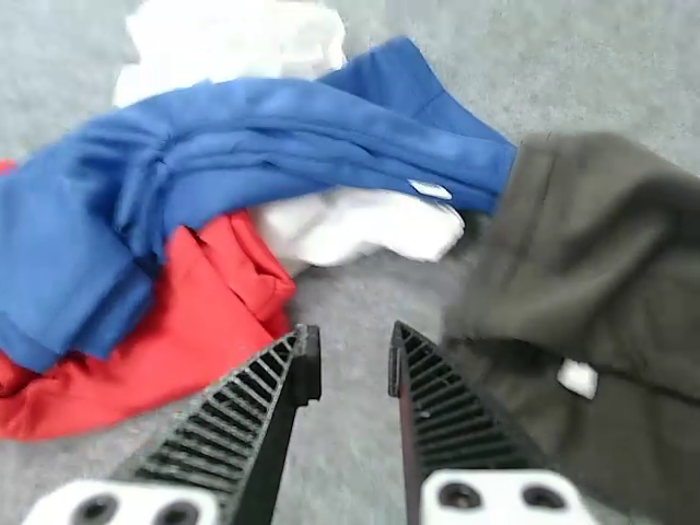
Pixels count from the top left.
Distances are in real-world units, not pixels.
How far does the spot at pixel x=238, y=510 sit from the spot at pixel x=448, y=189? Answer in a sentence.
The distance from the spot at pixel x=448, y=189 to the spot at pixel x=238, y=510 is 0.188 meters.
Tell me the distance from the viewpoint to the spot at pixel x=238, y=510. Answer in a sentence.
From the lens, the spot at pixel x=238, y=510 is about 0.075 meters away.
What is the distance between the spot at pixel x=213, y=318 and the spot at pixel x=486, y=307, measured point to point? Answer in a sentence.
The spot at pixel x=213, y=318 and the spot at pixel x=486, y=307 sit about 0.130 meters from each other.
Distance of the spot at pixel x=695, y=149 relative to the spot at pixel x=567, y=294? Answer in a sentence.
Measured point to point, the spot at pixel x=567, y=294 and the spot at pixel x=695, y=149 are 0.109 meters apart.
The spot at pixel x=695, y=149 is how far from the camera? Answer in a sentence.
The estimated depth of the spot at pixel x=695, y=149 from the camera is 0.261 meters.
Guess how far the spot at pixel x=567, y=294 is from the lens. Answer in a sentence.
The spot at pixel x=567, y=294 appears at a camera distance of 0.241 meters.
